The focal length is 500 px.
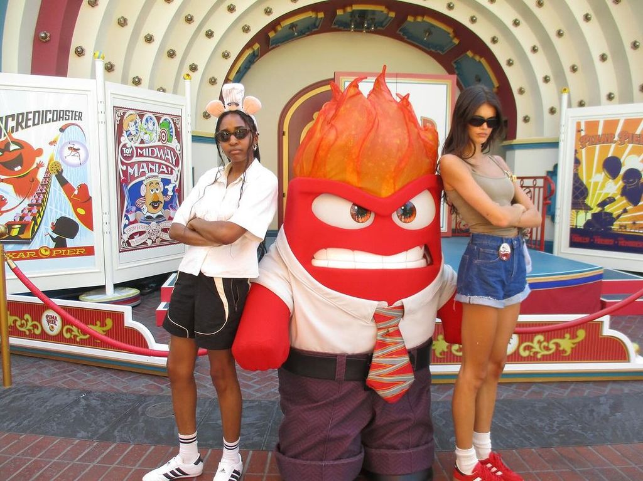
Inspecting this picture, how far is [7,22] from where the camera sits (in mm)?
4902

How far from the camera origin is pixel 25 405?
10.2ft

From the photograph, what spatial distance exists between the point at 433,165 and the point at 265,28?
237 inches

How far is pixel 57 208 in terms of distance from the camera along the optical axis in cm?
483

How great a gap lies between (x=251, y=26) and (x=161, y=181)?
2928 mm

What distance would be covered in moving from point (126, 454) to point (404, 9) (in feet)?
23.1

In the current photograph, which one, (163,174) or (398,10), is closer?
(163,174)

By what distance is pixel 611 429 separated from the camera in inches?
112

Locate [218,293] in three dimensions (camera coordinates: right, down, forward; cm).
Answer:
(-42, 22, 203)

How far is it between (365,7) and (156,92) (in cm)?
358

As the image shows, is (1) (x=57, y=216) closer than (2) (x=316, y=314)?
No

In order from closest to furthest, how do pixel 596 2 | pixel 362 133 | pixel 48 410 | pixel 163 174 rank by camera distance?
1. pixel 362 133
2. pixel 48 410
3. pixel 163 174
4. pixel 596 2

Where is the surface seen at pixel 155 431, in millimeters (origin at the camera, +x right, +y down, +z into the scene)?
(-926, 1068, 2785)

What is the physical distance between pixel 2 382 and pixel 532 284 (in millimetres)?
4166

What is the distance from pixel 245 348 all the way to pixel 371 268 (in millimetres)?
592

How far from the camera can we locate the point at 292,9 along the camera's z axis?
278 inches

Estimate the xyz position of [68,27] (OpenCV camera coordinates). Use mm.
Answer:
(-2761, -2320, 5445)

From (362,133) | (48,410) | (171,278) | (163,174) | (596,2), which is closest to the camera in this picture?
(362,133)

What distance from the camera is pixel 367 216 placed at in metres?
2.04

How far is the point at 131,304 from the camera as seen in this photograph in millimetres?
5395

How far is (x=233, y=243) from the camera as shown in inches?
80.7

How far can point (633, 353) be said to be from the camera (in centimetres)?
344
